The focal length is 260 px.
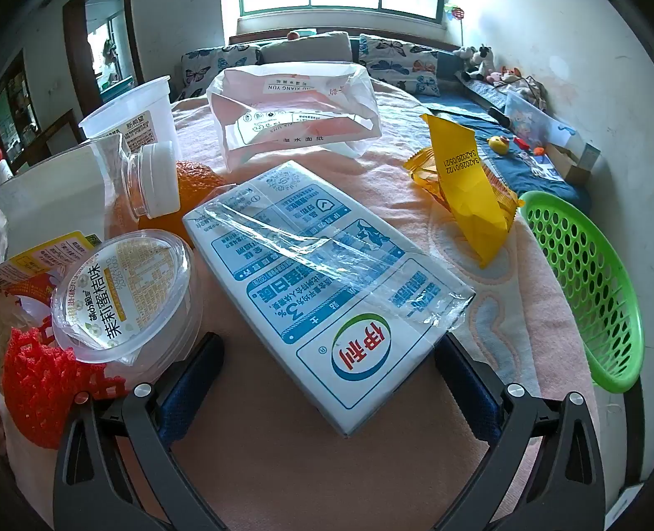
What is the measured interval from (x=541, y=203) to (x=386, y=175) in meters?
0.24

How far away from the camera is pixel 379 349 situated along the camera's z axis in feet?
0.21

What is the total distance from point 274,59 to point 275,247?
1.85m

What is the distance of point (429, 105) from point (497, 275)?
1.50 meters

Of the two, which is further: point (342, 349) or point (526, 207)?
point (526, 207)

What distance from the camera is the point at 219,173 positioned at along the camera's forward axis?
0.18 meters

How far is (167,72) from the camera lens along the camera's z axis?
4.050ft

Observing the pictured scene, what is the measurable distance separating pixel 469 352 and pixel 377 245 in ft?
0.23

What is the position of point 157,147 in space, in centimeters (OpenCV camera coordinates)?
(-8.4, -5.8, 9.5)

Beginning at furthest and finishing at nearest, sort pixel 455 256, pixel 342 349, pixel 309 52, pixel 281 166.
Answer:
1. pixel 309 52
2. pixel 455 256
3. pixel 281 166
4. pixel 342 349

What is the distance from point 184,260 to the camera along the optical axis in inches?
3.53

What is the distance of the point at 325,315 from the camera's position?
0.07 metres

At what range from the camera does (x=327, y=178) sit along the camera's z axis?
6.83 inches

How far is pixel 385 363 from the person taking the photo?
6.2 cm

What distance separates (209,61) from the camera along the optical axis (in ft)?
3.85

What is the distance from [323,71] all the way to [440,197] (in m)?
0.13

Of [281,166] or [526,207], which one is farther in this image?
[526,207]

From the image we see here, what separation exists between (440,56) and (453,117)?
0.86 m

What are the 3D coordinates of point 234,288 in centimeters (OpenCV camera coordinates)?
(-2.8, 0.7, 7.4)

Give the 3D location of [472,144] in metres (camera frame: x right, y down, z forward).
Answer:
(0.077, -0.064, 0.108)

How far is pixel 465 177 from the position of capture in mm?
117

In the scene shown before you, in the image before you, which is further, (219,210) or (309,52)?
(309,52)

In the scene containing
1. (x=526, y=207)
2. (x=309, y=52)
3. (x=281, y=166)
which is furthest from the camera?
(x=309, y=52)
